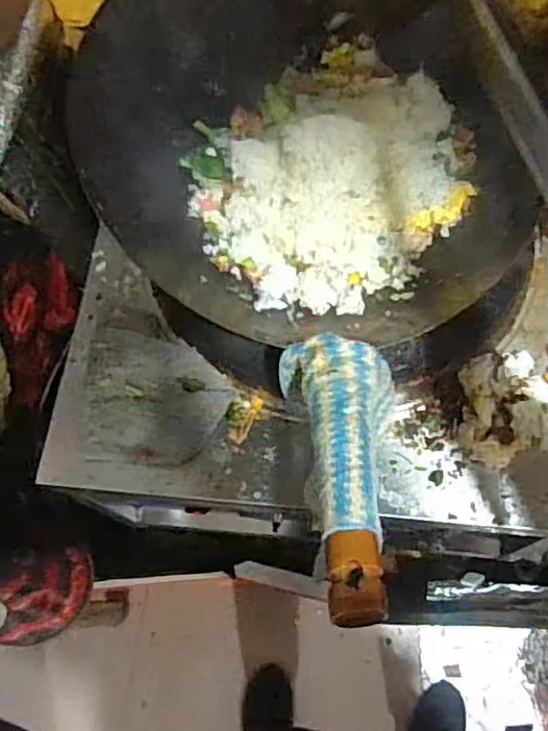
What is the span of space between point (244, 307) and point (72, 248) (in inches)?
12.48

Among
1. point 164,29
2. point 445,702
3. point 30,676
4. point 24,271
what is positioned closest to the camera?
point 164,29

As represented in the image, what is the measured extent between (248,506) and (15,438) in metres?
0.271

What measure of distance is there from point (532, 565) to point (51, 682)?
861 mm

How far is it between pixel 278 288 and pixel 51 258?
0.321 metres

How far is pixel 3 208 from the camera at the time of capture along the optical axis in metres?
0.657

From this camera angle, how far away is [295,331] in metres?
0.553

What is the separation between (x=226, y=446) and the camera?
0.617m

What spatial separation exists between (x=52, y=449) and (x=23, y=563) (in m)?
0.172

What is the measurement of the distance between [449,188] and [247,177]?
182 millimetres

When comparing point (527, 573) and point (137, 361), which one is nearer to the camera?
point (137, 361)

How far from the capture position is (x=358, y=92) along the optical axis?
24.48 inches

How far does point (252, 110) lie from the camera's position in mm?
645

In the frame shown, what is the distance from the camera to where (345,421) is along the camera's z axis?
452 millimetres

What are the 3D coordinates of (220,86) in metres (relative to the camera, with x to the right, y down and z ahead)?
(-0.044, -0.251, 0.622)

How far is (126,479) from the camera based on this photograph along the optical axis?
61.2 cm

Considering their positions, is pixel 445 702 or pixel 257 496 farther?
pixel 445 702

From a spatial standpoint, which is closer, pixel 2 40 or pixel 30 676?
pixel 2 40

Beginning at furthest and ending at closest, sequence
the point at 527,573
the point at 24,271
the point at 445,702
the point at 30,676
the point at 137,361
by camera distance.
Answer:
the point at 30,676
the point at 445,702
the point at 527,573
the point at 24,271
the point at 137,361

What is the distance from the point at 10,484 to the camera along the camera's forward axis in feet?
2.312

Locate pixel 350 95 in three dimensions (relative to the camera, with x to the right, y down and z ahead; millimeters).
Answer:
(76, -251, 625)

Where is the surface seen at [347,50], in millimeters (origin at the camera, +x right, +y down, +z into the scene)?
(73, -295, 631)

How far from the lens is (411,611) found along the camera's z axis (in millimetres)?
992
